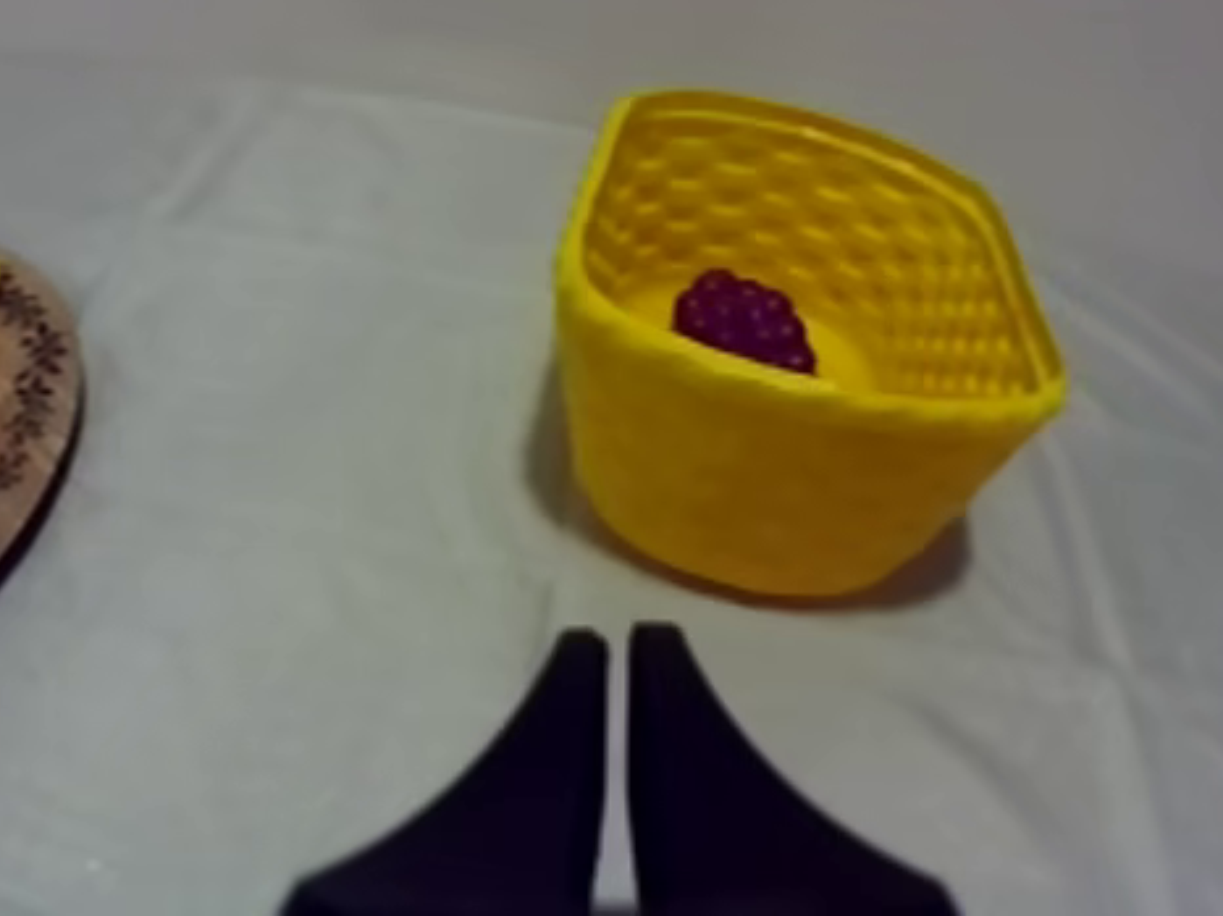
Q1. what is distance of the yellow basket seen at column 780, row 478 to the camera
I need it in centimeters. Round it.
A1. Roughly 32cm

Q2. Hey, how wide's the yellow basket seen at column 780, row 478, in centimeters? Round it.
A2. Roughly 16cm

